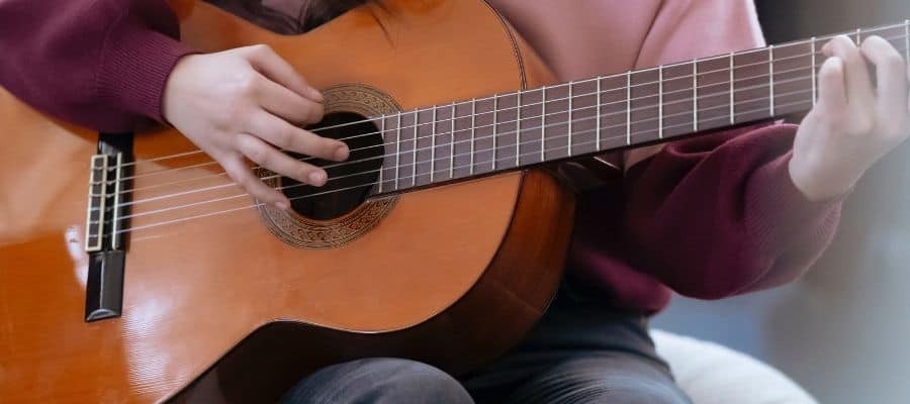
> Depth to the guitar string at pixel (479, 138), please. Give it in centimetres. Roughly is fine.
Its depth is about 106 cm.
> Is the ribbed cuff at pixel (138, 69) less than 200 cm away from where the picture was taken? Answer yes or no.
yes
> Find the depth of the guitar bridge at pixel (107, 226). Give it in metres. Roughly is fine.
Estimated at 1.15 m.
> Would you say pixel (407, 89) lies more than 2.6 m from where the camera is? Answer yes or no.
no
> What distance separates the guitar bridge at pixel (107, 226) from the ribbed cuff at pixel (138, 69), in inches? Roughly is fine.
About 5 in.
